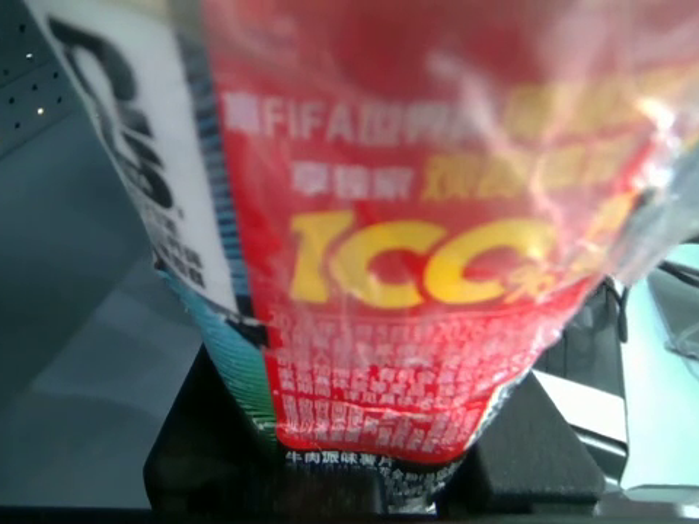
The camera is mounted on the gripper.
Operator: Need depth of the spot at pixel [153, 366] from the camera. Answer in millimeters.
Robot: Somewhere near 304 mm.
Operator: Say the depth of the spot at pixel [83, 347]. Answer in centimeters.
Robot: Somewhere near 29.6 cm.
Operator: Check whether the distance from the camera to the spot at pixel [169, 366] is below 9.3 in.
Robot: no
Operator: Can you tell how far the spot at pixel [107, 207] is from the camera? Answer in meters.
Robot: Looks like 0.380 m.
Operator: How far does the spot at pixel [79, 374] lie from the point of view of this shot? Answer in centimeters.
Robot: The spot at pixel [79, 374] sits about 28.3 cm away.
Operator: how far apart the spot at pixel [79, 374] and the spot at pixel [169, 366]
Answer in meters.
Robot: It's about 0.055 m.
